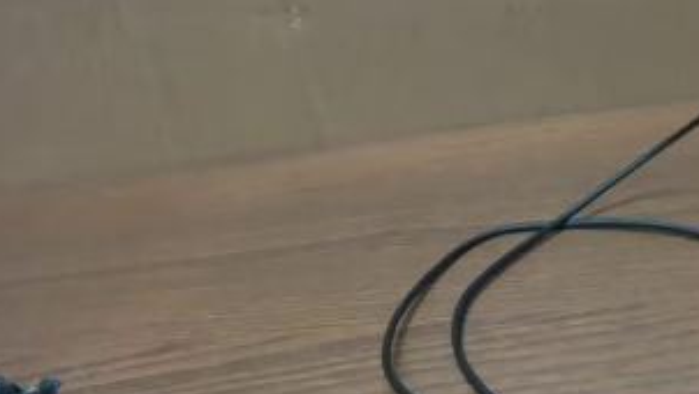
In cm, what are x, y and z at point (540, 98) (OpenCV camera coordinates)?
(15.9, -8.2, 60.8)

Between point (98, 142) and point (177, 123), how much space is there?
3.19 inches

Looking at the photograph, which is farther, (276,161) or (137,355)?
(276,161)

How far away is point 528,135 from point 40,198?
446mm

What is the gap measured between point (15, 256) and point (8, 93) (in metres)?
0.169

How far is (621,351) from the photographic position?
35.8 cm

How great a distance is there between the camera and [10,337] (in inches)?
20.06

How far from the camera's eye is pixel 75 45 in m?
0.667

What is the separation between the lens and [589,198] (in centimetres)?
47.1

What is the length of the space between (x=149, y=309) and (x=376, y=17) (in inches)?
11.13

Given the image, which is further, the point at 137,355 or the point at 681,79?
the point at 681,79

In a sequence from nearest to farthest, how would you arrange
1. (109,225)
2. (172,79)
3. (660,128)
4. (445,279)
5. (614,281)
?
(614,281)
(445,279)
(660,128)
(109,225)
(172,79)

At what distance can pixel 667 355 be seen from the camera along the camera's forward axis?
0.347 m

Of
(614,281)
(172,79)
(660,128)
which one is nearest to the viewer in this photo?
(614,281)

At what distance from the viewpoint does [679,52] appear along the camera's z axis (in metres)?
0.568

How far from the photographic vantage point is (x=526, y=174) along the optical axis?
53.1 centimetres

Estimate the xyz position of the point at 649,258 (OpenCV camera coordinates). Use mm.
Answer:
(170, 35, 414)

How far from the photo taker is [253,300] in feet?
1.572

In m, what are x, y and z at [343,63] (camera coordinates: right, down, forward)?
(-0.003, -0.112, 0.629)

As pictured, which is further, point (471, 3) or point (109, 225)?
point (109, 225)

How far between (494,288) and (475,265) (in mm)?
28

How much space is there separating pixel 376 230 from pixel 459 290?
0.330 ft

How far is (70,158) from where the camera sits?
72.4 cm
